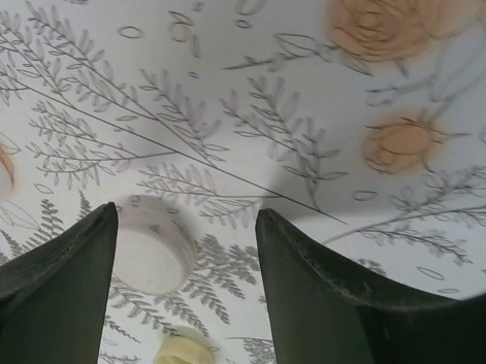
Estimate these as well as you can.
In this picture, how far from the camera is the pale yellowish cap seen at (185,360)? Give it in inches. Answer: 8
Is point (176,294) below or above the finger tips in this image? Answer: below
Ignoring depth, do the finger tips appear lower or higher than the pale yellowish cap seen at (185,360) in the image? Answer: higher
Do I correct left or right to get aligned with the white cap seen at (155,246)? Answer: left
